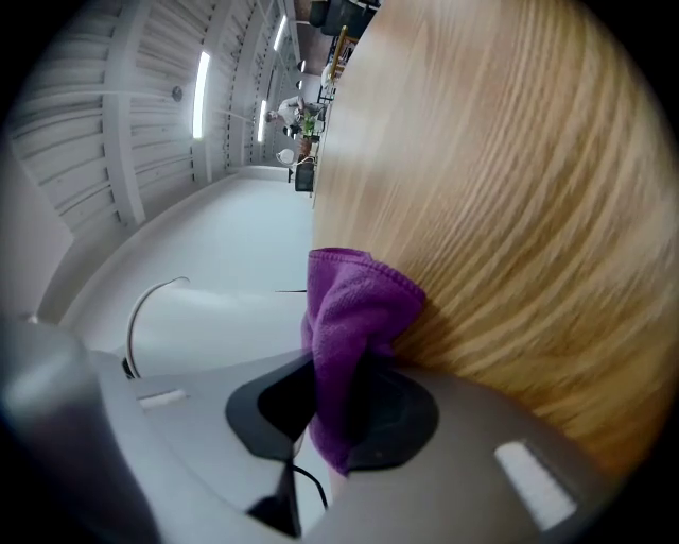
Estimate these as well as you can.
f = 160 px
The range from the camera to the cloth at column 354, row 309 is 81 millimeters.
The distance between the lens and the spot at pixel column 344, row 345 is 75 millimeters.
The vector from the spot at pixel column 344, row 345 to the cloth at column 354, row 309 has a length of 19 millimeters.
